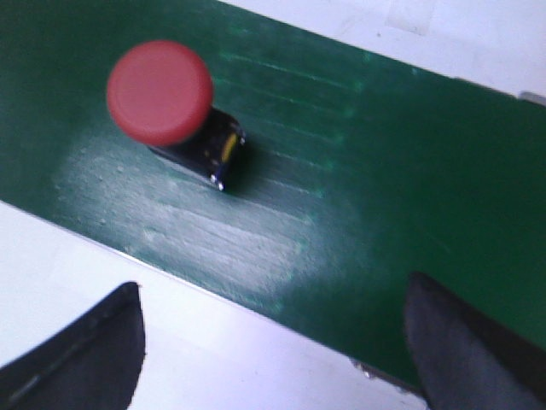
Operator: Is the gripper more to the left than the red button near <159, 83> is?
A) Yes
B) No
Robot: B
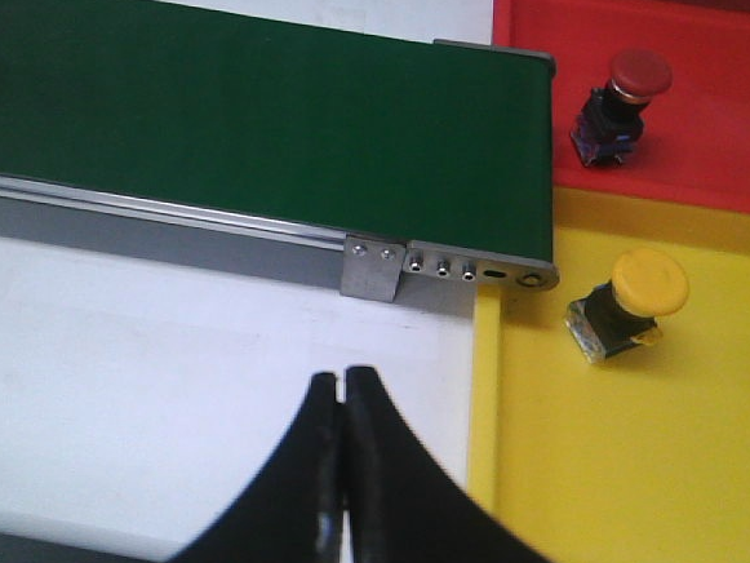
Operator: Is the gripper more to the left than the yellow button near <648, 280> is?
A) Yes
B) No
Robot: A
